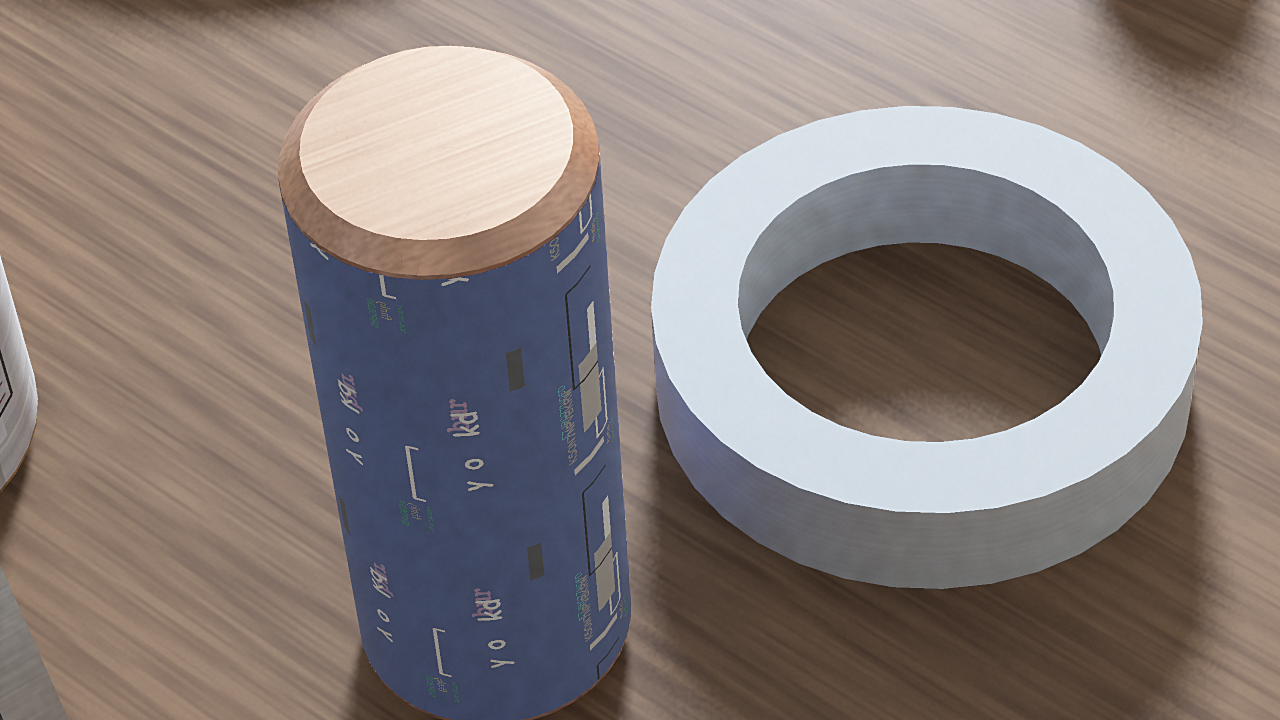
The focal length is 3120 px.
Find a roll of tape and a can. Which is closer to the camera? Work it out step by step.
Roll of tape: pixel (914, 487), depth ≈ 60.0 cm
Can: pixel (465, 375), depth ≈ 51.6 cm
Compare the depths: 51.6 < 60.0
Answer: can
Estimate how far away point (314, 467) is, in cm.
64.1
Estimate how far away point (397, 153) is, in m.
0.510
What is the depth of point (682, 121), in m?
0.703
